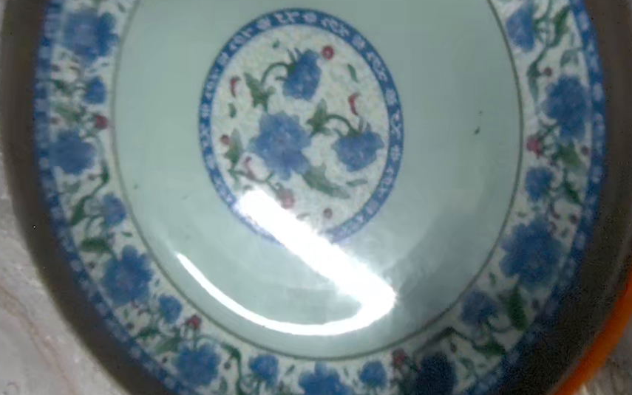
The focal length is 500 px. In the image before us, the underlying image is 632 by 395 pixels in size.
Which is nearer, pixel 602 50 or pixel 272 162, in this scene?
pixel 602 50

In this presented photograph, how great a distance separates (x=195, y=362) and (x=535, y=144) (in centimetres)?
9.8

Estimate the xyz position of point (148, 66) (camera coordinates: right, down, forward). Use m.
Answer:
(-0.042, -0.033, 0.136)

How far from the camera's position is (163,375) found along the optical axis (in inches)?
5.48

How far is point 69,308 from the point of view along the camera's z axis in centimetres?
14.3

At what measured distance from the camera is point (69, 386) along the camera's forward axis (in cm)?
19.4

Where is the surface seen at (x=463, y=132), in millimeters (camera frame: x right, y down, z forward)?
(32, -14, 105)

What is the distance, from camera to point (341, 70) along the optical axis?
0.377 ft

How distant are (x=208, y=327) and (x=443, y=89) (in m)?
0.08

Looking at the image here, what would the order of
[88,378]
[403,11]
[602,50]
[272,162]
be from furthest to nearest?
[88,378], [272,162], [403,11], [602,50]

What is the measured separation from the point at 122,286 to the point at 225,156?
4.3cm

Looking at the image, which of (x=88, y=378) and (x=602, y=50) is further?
(x=88, y=378)

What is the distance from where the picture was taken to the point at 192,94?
0.13m

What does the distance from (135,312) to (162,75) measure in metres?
0.06

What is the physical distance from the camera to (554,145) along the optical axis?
0.09 m

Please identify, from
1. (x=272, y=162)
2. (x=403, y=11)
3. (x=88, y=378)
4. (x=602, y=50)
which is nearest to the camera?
(x=602, y=50)

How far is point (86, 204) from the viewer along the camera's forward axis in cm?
14.5

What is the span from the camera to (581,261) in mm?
89

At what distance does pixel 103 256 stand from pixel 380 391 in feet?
0.26

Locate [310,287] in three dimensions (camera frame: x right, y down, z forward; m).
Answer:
(0.000, 0.020, 0.128)

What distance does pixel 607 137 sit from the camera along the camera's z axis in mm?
83

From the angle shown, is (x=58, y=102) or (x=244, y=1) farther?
(x=58, y=102)

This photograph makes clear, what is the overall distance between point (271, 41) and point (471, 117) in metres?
0.05
